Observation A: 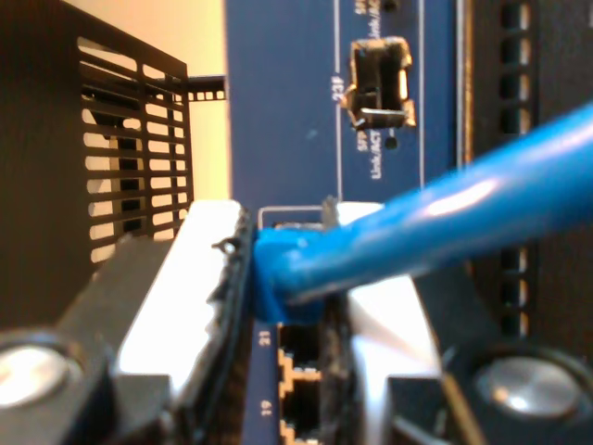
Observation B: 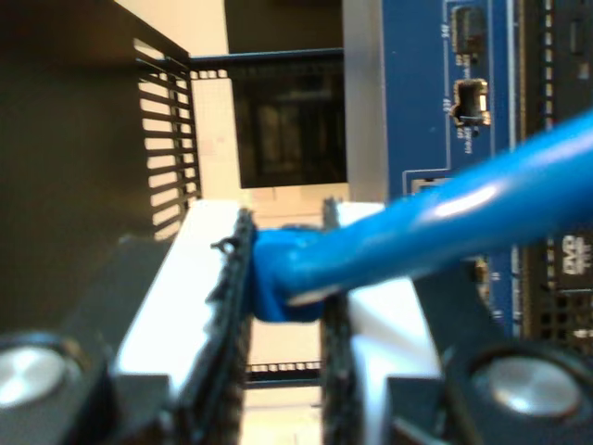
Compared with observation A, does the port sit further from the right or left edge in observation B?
Left.

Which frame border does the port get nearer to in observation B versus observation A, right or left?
Right.

